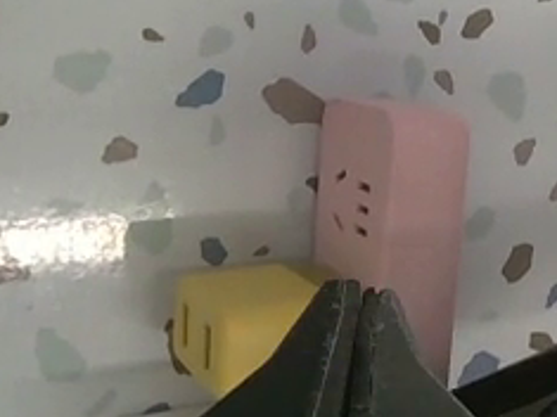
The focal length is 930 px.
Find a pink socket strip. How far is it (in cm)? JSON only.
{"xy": [392, 167], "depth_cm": 26.1}
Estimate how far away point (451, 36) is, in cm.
31.2
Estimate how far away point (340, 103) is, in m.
0.285
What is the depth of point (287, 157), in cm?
28.9
